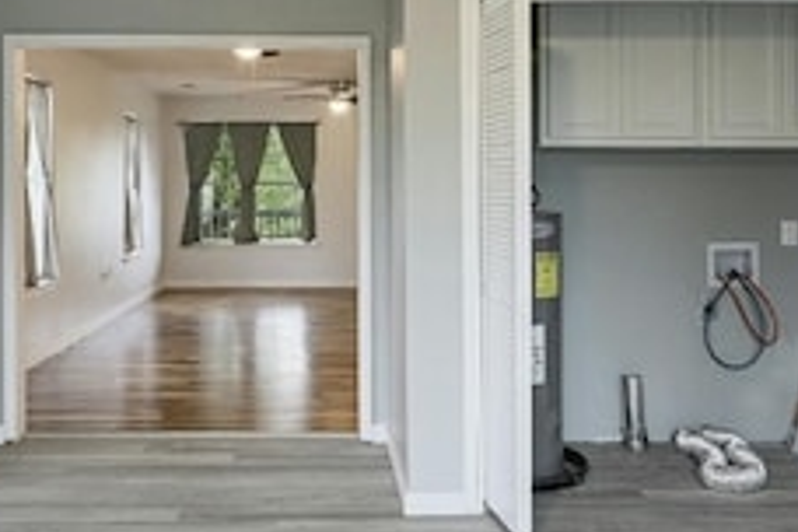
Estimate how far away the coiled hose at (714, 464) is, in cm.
434.4
